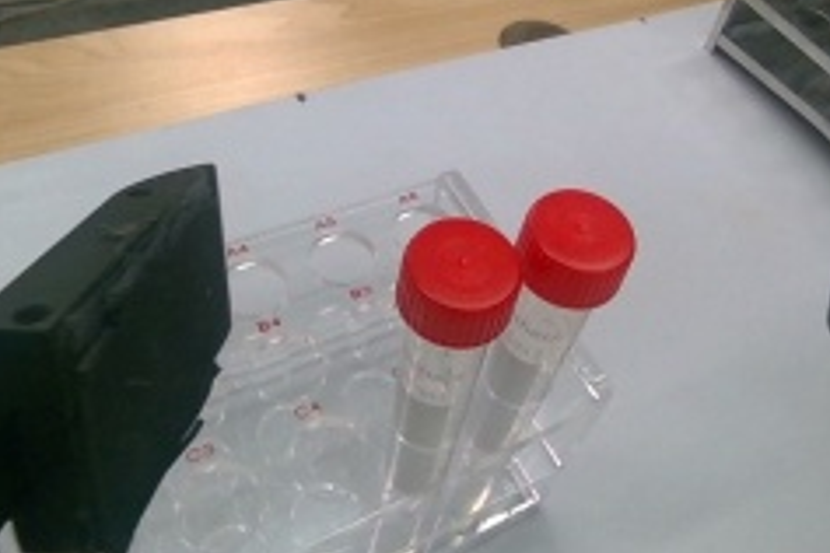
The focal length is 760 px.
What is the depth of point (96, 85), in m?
0.358
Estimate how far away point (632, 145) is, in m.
0.352
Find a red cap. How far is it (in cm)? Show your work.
Position in the image: (460, 285)
Endpoints: (443, 345), (474, 223)
Size in the image = sqrt((474 - 443)^2 + (345 - 223)^2) = 126 px
Real size ≈ 2.2 cm
Depth = focal length * real size / size in the image = 760 * 2.2 / 126 = 13.3 cm
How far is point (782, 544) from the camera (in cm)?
23.5
